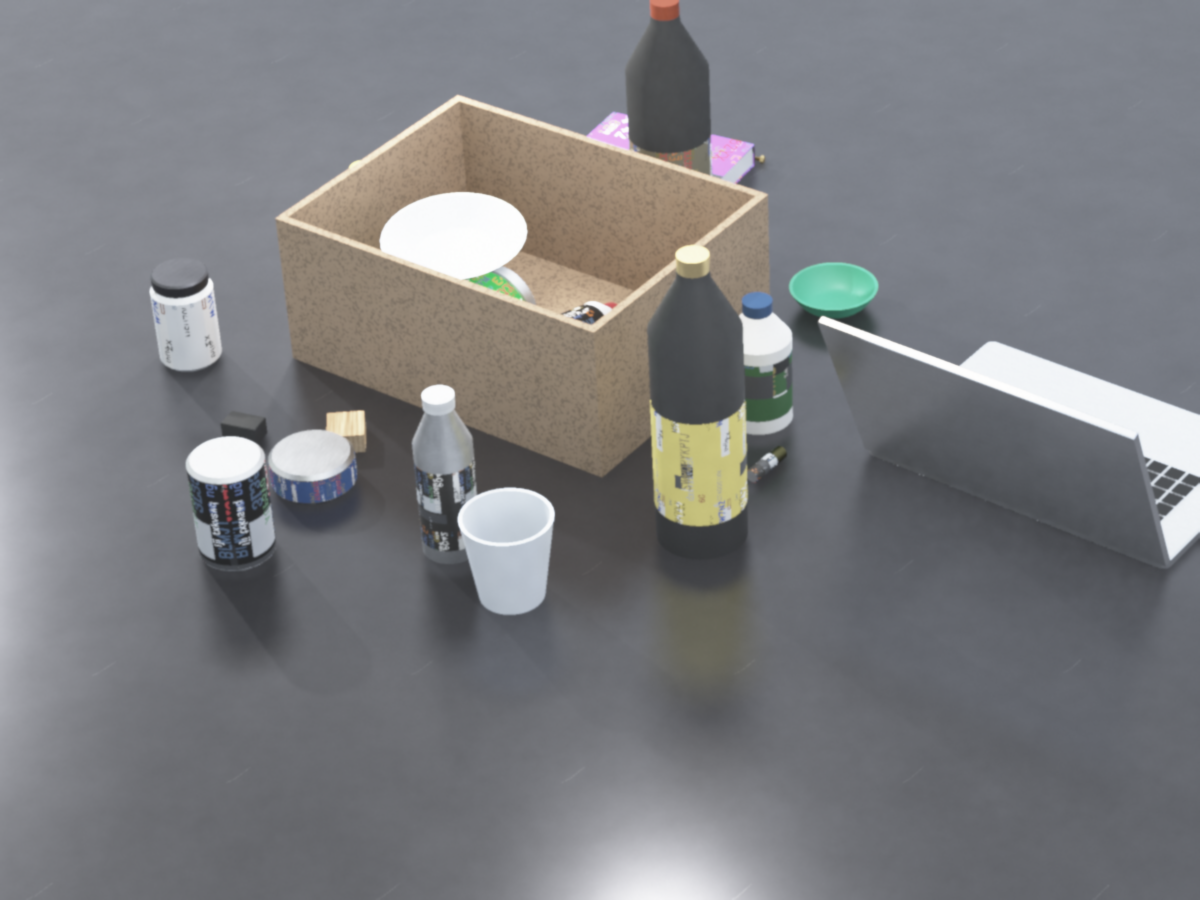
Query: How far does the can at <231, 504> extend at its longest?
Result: Approx. 0.4 feet.
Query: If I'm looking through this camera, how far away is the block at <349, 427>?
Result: Approx. 10.1 feet.
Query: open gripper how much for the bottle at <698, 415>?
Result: Approx. 0.3 feet.
